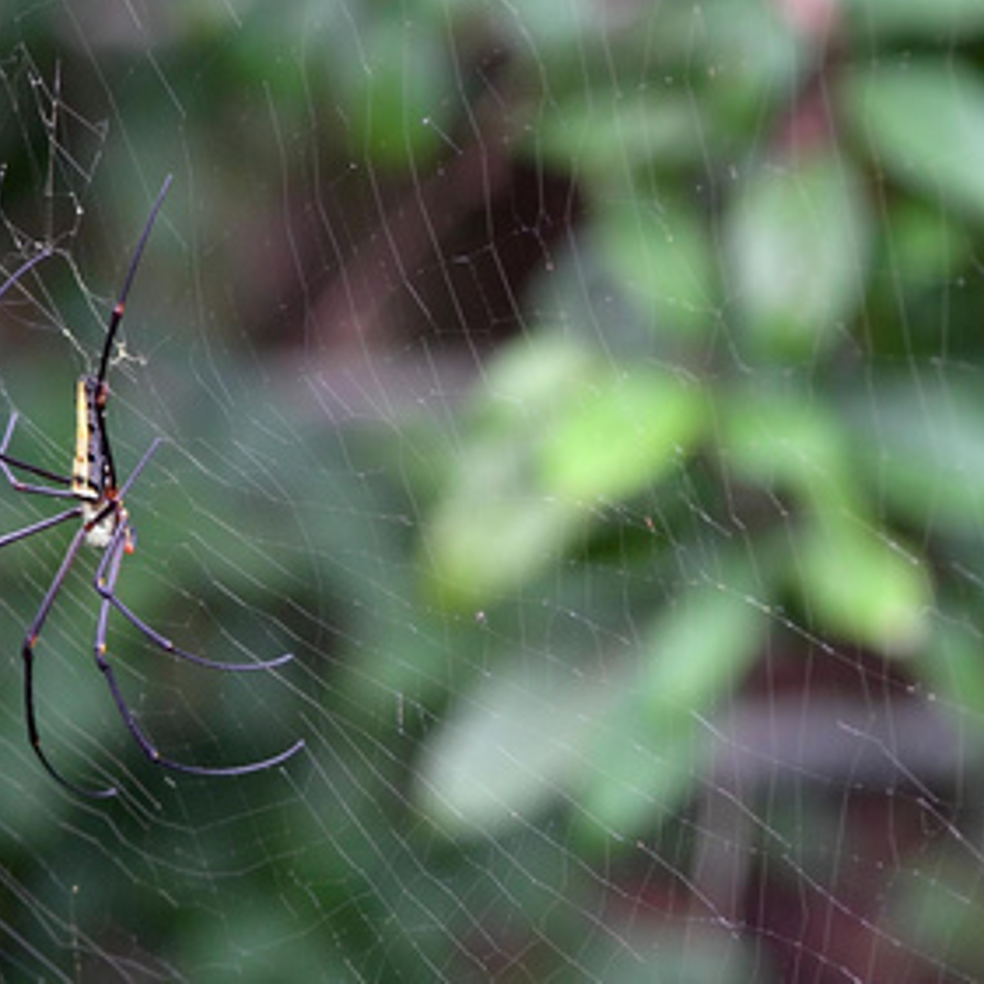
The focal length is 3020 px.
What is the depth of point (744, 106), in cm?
76.6
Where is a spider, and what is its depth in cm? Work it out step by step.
Location: (92, 527)
Edges: (29, 260), (113, 793)
Apparent size = √((113 − 29)² + (793 − 260)²) = 540 px
Real size ≈ 16.1 cm
Distance = focal length × real size / apparent size = 3020 × 16.1 / 540 = 90.0 cm
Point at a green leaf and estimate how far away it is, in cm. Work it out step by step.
Location: (670, 709)
Edges: (600, 842), (740, 579)
Apparent size = √((740 − 600)² + (842 − 579)²) = 298 px
Real size ≈ 7.5 cm
Distance = focal length × real size / apparent size = 3020 × 7.5 / 298 = 76.0 cm
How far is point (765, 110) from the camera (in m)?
0.766
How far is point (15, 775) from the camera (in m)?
0.914
